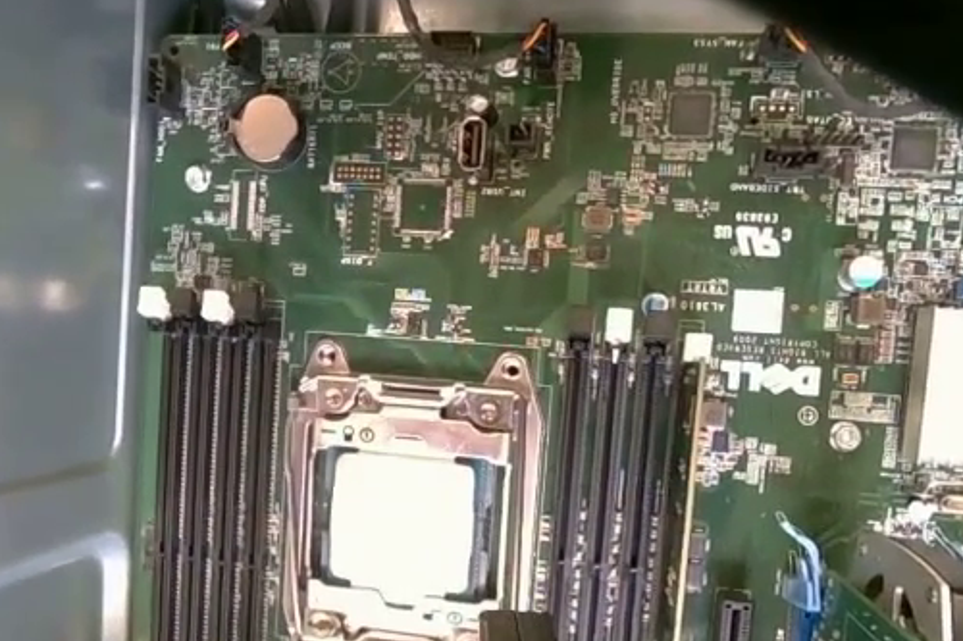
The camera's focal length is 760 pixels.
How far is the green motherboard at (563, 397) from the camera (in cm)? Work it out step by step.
Real size ≈ 22.5 cm
Opposite edges: (148, 373), (936, 419)
Apparent size = sqrt((936 - 148)^2 + (419 - 373)^2) = 789 px
Depth = focal length * real size / apparent size = 760 * 22.5 / 789 = 21.7 cm
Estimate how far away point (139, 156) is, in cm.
23.4
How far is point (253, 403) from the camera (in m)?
0.231
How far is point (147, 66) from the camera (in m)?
0.229
